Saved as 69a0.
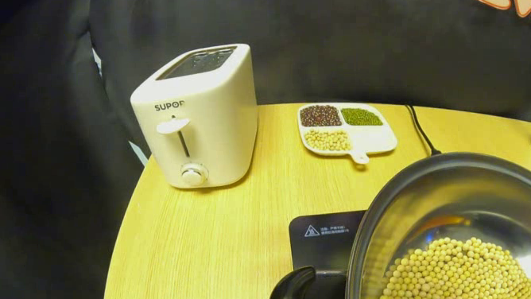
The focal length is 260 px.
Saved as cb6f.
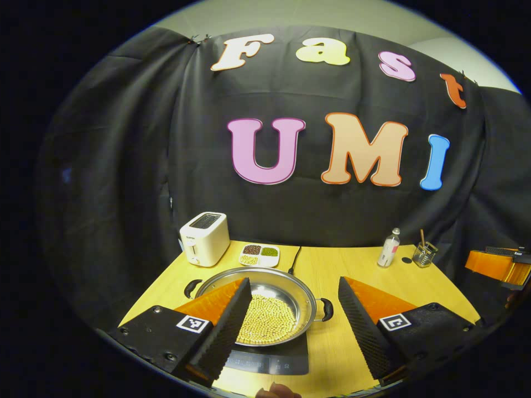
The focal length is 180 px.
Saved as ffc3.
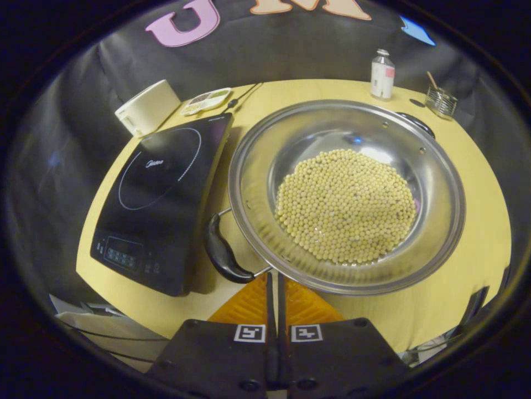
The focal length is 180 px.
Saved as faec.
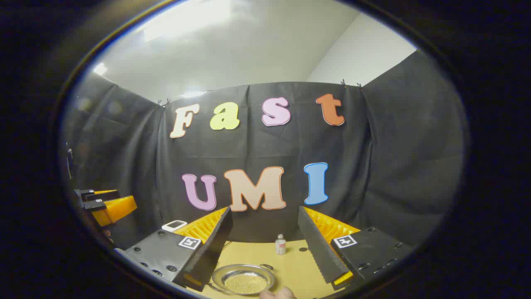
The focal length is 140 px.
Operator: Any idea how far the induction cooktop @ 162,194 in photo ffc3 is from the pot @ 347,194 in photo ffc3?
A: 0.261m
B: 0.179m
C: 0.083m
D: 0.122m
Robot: A
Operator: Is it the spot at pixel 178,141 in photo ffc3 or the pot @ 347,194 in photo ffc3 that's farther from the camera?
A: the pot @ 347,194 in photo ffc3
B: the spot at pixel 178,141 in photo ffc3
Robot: B
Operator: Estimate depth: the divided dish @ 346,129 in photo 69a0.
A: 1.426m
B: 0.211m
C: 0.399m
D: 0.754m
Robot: C
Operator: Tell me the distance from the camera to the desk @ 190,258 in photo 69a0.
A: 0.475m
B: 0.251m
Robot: B
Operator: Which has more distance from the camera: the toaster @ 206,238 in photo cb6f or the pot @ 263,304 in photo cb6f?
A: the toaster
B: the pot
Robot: A
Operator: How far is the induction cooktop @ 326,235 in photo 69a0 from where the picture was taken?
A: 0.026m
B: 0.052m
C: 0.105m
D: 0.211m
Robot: D
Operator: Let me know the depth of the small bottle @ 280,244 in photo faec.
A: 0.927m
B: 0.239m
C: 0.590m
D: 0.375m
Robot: C
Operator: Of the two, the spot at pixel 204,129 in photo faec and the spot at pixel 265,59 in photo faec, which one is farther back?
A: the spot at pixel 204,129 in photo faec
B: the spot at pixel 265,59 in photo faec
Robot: B
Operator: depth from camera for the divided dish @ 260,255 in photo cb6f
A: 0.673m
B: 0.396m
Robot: A
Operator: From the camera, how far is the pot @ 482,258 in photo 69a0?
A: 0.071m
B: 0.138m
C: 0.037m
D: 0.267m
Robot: B
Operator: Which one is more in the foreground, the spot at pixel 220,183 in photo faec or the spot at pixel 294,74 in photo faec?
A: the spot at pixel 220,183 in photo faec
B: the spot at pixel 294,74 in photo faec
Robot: A
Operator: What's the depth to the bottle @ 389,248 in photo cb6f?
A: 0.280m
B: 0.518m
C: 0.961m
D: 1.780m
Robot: B
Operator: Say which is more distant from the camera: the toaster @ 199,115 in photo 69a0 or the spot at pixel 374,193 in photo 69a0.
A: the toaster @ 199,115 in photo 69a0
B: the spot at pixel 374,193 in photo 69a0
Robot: B
